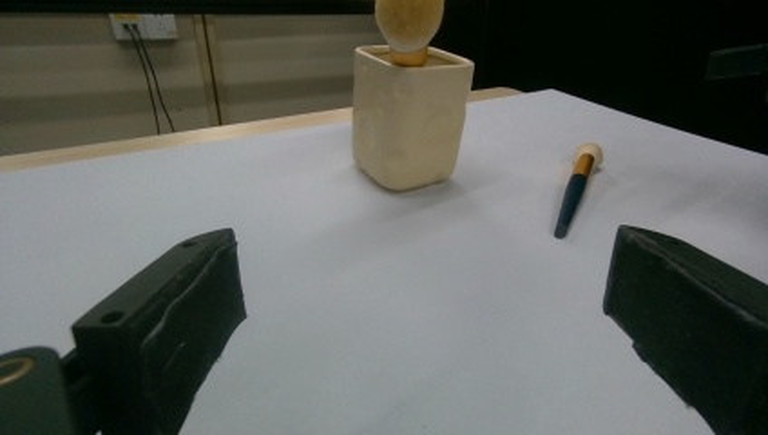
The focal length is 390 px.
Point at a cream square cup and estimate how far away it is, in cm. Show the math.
Position in the image: (408, 100)
Endpoints: (409, 190), (413, 68)
Size in pixels = √((413 - 409)² + (190 - 68)²) = 122 px
Physical size ≈ 10.3 cm
Distance from the camera = focal length · physical size / size in pixels = 390 · 10.3 / 122 = 32.9 cm
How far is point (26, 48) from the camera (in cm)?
105.2
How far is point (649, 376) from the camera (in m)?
0.208
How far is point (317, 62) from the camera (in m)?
1.593
